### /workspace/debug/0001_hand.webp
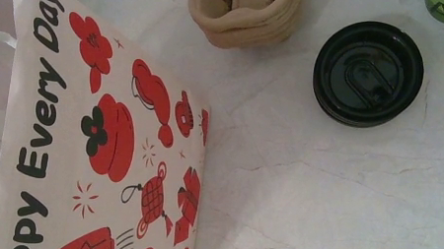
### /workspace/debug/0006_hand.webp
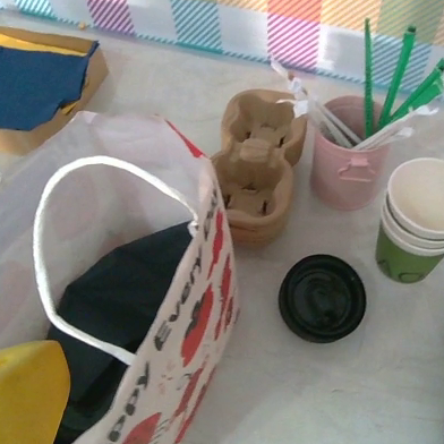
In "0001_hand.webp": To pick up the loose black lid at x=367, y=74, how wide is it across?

I'd say 9.2 centimetres.

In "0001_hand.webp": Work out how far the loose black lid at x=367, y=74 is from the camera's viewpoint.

The loose black lid at x=367, y=74 sits about 35.3 centimetres away.

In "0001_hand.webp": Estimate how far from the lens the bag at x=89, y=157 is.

Maybe 23.3 centimetres.

